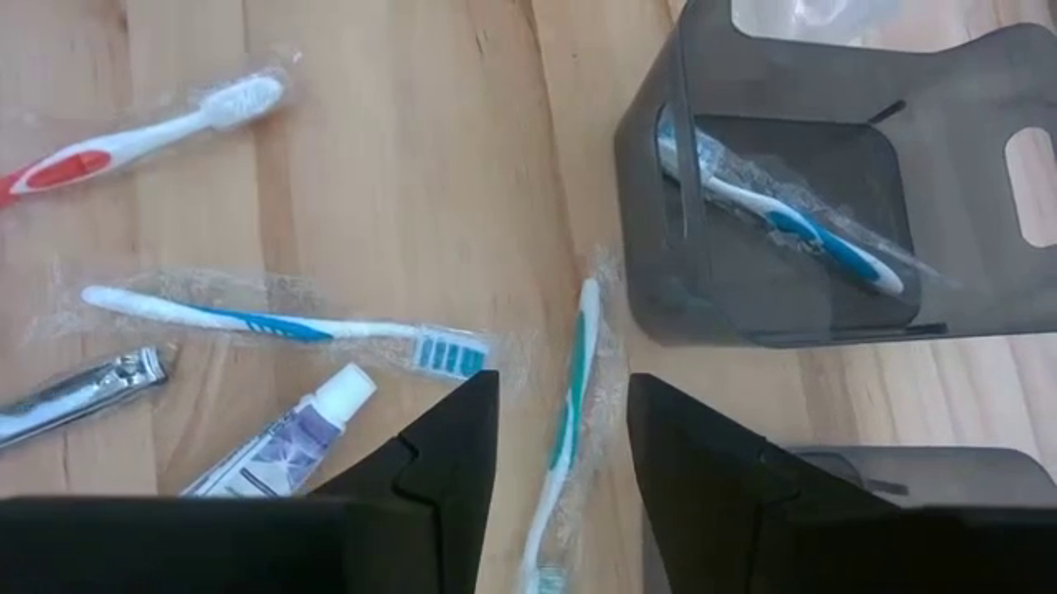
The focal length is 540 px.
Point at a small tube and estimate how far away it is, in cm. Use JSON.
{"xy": [266, 469], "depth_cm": 20.0}
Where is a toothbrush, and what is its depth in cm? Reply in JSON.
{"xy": [236, 104], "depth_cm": 23.1}
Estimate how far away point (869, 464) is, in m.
0.261
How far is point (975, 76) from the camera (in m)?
0.263
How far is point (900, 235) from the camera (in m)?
0.300
